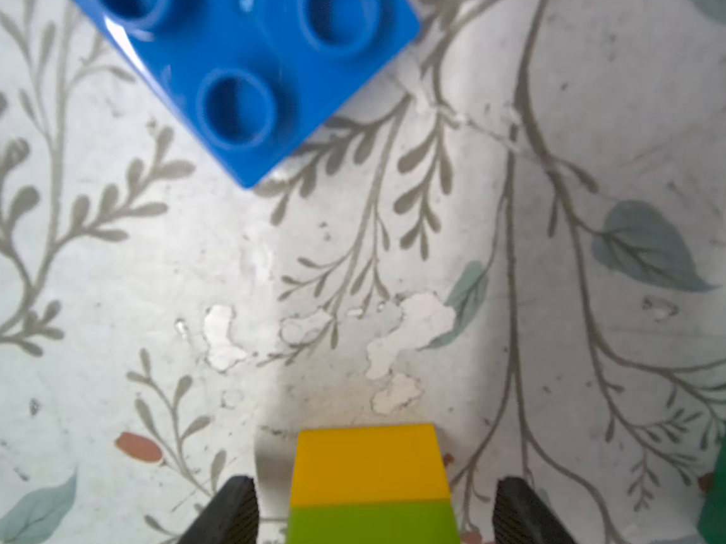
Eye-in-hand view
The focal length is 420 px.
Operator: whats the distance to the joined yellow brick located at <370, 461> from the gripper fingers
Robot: ~12 mm
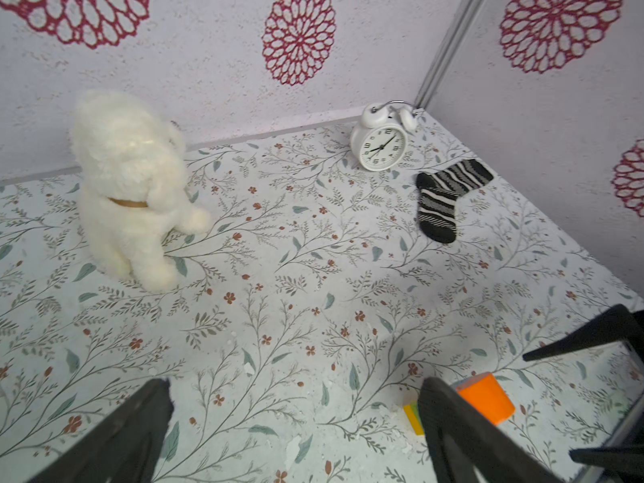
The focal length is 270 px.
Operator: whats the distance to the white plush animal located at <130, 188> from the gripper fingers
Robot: ~271 mm
